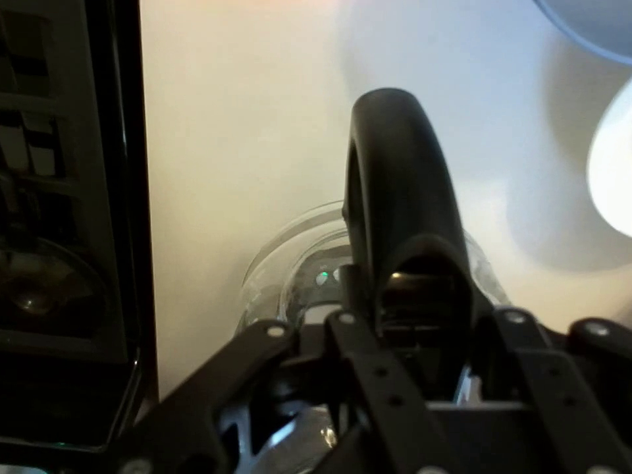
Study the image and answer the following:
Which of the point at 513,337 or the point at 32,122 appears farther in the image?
the point at 32,122

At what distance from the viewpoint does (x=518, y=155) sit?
305 mm

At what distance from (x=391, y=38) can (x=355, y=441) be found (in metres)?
0.235

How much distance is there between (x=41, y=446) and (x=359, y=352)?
34.1 centimetres

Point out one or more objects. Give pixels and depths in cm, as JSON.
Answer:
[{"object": "black handle", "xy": [397, 170], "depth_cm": 15.0}]

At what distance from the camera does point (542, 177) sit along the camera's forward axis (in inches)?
12.30

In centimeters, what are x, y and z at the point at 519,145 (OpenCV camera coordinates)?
(12.6, -5.7, 30.1)

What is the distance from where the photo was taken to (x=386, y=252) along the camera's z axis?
0.136 meters

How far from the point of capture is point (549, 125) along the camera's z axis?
293 mm

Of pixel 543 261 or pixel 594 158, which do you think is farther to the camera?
pixel 543 261

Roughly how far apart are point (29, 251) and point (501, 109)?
305mm

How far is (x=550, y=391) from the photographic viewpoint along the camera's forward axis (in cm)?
9.1

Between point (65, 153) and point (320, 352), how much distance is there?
22.7 cm

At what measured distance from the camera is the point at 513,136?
297 mm

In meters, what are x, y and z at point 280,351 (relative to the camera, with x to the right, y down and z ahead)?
(-0.008, 0.027, 0.112)

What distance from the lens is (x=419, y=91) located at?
28.4 cm

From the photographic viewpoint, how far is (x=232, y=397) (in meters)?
0.096

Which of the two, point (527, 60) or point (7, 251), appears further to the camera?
point (7, 251)
